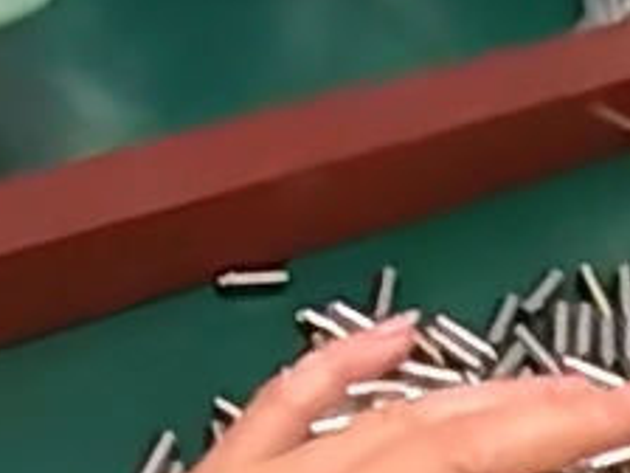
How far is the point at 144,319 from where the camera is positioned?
479mm

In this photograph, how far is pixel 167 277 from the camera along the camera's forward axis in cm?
47.4

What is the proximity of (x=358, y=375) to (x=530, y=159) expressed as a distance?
202 millimetres

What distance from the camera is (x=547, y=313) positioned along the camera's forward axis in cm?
50.1

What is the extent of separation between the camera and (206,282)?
48.5 centimetres

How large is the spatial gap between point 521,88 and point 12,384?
0.184 metres

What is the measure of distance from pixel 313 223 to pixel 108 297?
2.69 inches

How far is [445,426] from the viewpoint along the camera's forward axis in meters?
0.342

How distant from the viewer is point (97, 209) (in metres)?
0.443

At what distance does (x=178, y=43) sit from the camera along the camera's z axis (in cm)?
60.5

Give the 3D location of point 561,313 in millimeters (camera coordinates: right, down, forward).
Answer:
(73, 23, 499)

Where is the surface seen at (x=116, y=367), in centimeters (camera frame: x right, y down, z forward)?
(-5.6, 3.7, 46.5)

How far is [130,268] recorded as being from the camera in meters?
0.461

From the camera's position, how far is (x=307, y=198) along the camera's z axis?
0.485 metres

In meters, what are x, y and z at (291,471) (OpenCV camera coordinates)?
(-0.005, 0.049, 0.342)

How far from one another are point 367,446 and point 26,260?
130 millimetres
